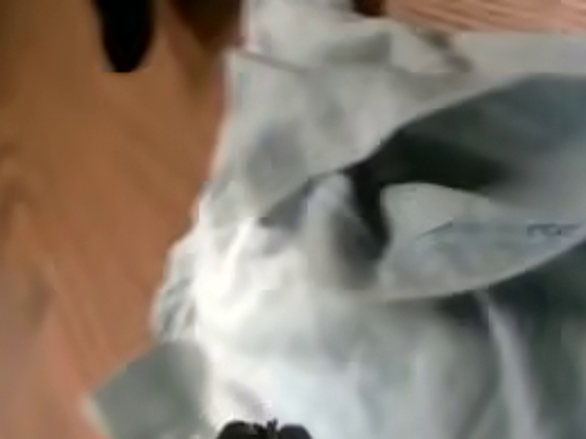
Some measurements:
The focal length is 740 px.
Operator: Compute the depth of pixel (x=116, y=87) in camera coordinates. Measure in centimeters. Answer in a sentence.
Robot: Pixel (x=116, y=87) has a depth from the camera of 41 cm.
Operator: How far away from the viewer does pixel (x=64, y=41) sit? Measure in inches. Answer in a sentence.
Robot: Looking through the camera, pixel (x=64, y=41) is about 19 in away.
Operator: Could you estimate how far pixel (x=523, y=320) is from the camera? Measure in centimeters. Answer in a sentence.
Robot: The z-distance from the camera to pixel (x=523, y=320) is 16 cm.
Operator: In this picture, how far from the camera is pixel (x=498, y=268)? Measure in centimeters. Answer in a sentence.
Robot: The distance from the camera to pixel (x=498, y=268) is 15 cm.
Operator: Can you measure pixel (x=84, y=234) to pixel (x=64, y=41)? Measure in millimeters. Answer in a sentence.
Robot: Pixel (x=84, y=234) and pixel (x=64, y=41) sit about 151 mm from each other.
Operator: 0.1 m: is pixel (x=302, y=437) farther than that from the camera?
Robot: no
